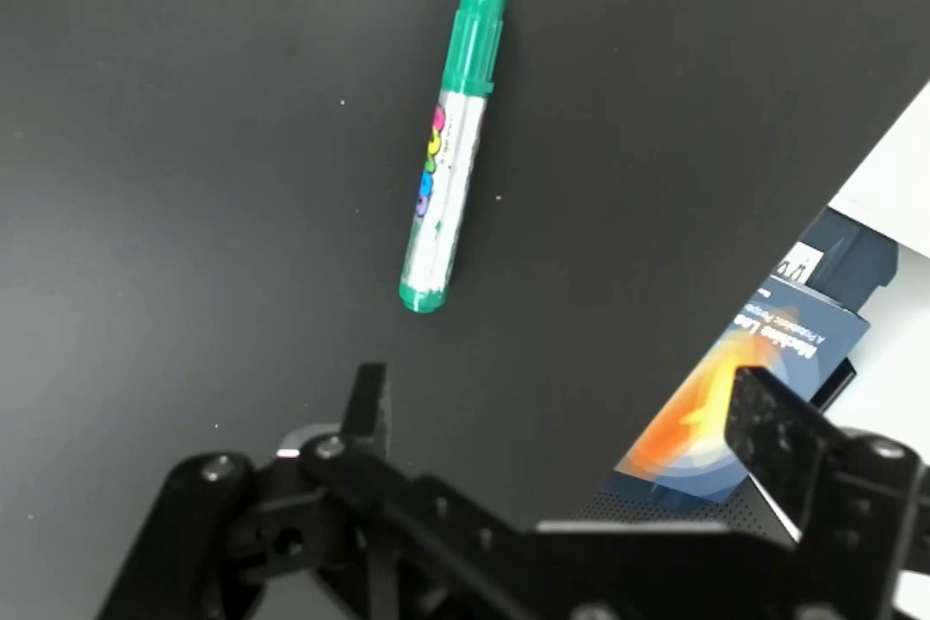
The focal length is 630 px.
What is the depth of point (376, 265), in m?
0.26
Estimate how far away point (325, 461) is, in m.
0.11
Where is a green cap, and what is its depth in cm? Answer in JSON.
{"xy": [477, 27], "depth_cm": 20.6}
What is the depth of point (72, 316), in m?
0.26
